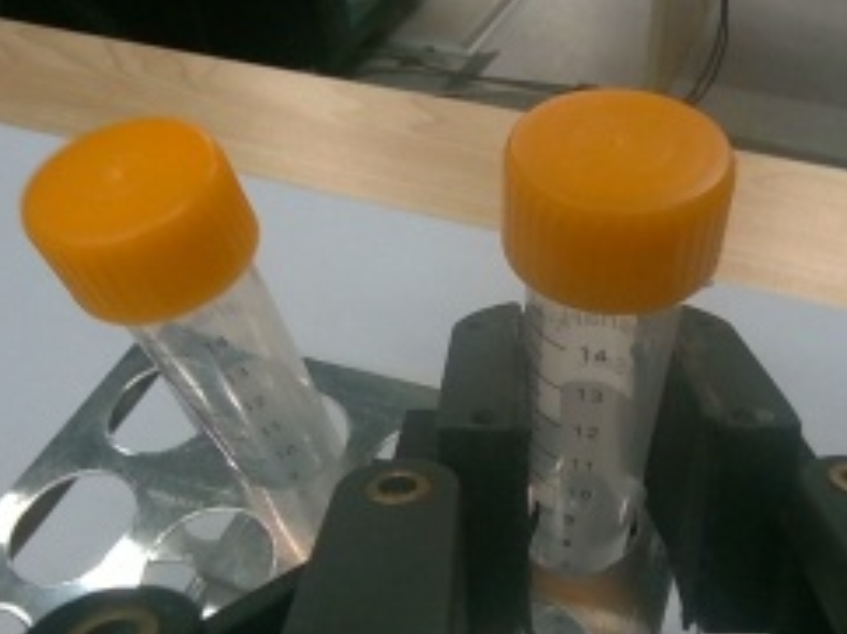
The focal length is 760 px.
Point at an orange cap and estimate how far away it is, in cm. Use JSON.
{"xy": [138, 215], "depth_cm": 7.4}
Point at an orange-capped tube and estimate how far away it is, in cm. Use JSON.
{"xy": [617, 201], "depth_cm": 5.5}
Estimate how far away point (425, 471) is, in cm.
7.5
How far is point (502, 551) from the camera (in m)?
0.080
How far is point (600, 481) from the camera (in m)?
0.083
